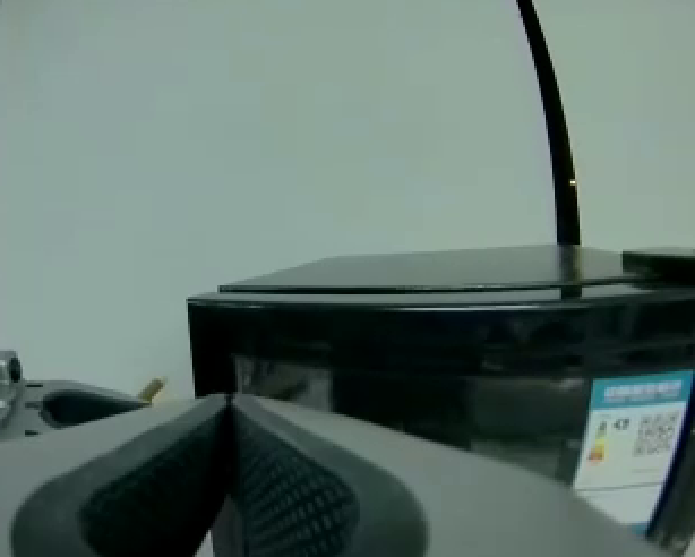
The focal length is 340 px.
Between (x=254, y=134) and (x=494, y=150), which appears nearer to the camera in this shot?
(x=254, y=134)

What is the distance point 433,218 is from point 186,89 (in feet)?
2.392

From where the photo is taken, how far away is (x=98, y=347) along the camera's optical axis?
2.585 ft

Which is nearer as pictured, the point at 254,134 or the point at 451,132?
the point at 254,134

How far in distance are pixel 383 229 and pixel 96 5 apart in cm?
110.1

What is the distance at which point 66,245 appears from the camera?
2.408 feet

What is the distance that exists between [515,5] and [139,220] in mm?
1273

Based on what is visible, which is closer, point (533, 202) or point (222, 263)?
point (222, 263)

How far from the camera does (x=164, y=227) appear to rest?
779 mm

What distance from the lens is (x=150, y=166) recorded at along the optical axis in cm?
75.0

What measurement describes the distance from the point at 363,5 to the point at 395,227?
61.3 cm

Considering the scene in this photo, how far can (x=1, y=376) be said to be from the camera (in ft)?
0.493

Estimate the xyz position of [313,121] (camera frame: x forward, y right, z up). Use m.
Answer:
(0.810, -0.069, 0.393)

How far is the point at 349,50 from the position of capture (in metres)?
0.801

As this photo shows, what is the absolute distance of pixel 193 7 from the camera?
0.707m

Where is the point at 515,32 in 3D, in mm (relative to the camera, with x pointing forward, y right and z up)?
(872, 541, 679)

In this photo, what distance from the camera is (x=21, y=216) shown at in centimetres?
69.3

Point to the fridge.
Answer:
(496, 329)
